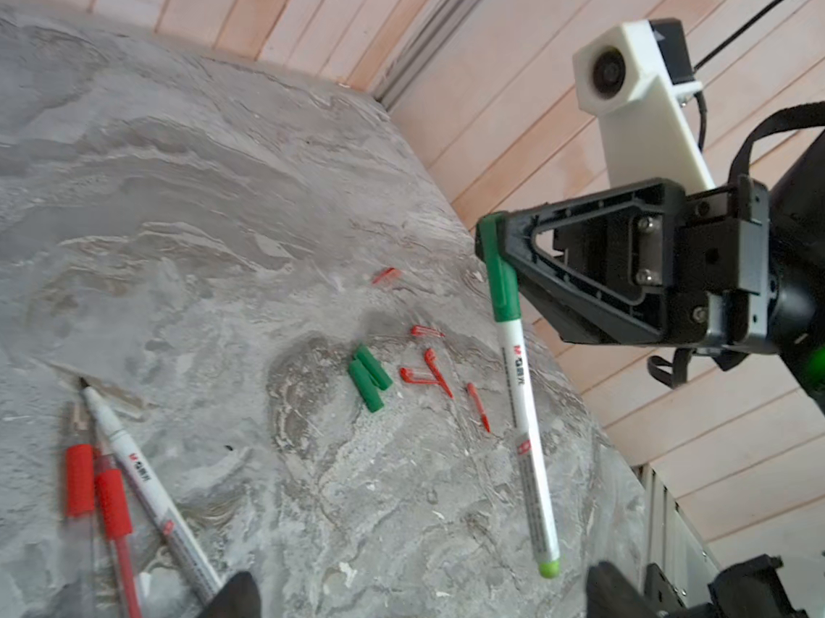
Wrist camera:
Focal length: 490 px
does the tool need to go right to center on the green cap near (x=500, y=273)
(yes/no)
Yes.
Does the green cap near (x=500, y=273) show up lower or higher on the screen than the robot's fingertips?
Higher.
